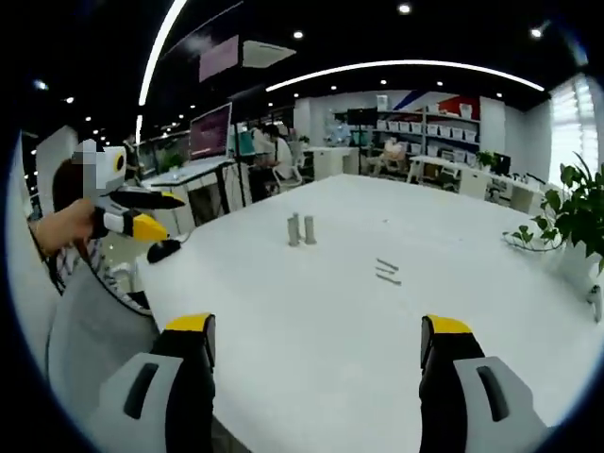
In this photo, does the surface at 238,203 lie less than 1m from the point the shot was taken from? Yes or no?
No
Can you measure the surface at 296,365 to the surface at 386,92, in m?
5.398
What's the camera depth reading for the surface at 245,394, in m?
0.159
